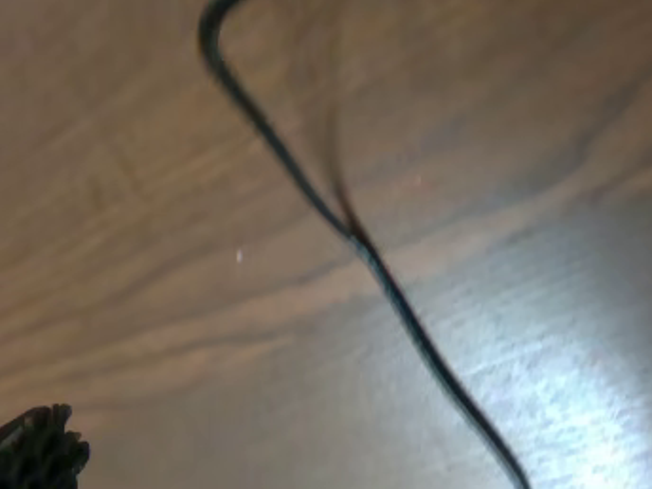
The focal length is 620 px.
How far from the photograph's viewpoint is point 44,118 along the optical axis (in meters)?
0.27

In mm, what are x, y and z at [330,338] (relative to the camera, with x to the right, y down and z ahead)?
(2, 40, 267)

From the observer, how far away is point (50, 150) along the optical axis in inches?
10.96

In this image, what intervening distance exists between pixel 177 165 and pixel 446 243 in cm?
11.7

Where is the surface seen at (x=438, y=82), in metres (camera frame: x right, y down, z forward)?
(0.041, -0.059, 0.220)

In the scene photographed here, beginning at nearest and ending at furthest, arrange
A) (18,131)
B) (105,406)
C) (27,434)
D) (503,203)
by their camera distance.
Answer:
(27,434), (503,203), (18,131), (105,406)

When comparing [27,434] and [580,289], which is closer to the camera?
[27,434]

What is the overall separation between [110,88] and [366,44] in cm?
11.2

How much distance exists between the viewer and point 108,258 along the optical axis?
288 millimetres

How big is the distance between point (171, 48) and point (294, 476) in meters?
0.20

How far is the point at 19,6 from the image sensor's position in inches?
10.24

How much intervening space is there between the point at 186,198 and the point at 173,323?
0.06 m

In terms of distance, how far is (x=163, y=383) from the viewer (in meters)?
0.30

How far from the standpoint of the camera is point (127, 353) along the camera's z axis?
30.3 cm

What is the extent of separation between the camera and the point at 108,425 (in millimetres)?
322

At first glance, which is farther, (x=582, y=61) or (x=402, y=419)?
(x=402, y=419)

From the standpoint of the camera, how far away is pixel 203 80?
0.809 feet

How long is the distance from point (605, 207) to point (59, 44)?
0.23m

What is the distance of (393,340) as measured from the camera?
25.9 cm

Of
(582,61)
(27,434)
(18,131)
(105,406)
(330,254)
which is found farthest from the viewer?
(105,406)

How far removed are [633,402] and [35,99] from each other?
28.0cm

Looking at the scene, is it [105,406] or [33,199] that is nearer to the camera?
[33,199]

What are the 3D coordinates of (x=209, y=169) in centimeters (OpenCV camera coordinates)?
(-4.8, -3.1, 25.8)
